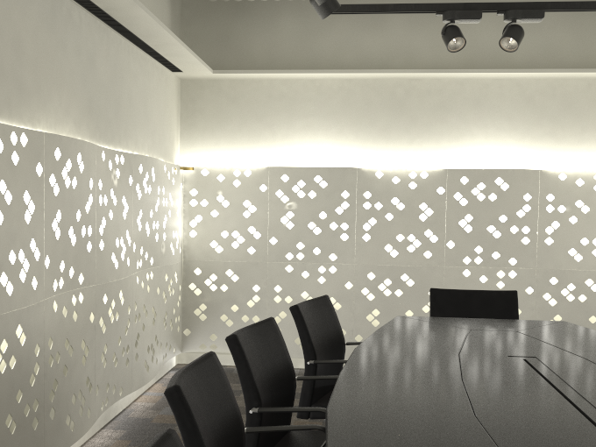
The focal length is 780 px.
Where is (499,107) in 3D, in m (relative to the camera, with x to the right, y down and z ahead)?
(1.35, -0.78, 5.32)

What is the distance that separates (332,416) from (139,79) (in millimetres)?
3152

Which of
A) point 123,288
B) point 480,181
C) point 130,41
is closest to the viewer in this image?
point 123,288

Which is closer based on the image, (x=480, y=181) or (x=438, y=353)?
(x=438, y=353)

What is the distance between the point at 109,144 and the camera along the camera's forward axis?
3.96 metres

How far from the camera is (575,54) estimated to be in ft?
17.3

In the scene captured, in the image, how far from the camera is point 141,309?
439 cm

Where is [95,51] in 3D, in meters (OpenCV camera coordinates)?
(-0.97, -0.83, 3.74)

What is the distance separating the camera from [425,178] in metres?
5.24

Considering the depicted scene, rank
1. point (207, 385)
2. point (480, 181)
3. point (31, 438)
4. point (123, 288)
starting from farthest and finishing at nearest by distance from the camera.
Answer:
point (480, 181) → point (123, 288) → point (31, 438) → point (207, 385)

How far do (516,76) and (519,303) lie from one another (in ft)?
4.93

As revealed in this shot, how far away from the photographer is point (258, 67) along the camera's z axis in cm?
545

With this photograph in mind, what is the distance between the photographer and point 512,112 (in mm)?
5314

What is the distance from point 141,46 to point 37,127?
4.72ft

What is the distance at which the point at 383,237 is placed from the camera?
17.2ft

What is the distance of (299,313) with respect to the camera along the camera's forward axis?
9.86ft

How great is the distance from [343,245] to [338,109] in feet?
3.11

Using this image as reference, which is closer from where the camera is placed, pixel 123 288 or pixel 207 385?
pixel 207 385

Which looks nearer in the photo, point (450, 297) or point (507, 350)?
point (507, 350)

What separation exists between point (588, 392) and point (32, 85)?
2262 millimetres

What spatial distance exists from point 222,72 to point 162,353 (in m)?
1.90

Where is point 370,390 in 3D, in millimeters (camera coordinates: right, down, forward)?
(190, 440, 2042)

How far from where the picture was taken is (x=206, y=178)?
17.6 feet
